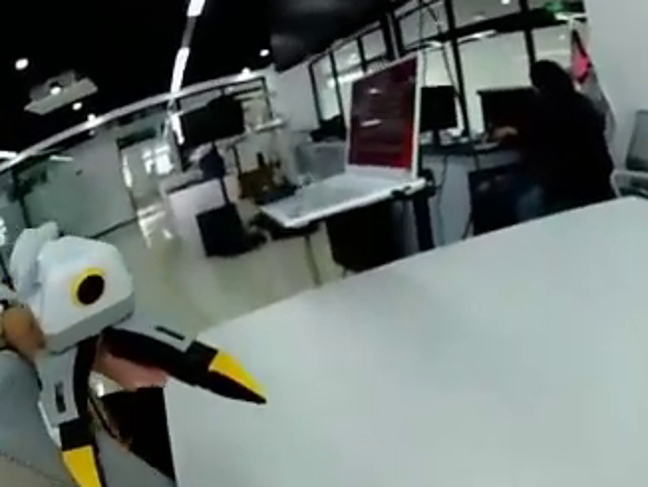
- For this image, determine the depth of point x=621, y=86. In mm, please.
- I'd say 1857 millimetres.
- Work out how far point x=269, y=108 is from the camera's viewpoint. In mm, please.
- 5636 millimetres, roughly.
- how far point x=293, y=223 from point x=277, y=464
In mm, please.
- About 443 millimetres apart.
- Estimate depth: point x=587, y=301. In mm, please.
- Maybe 458 millimetres.
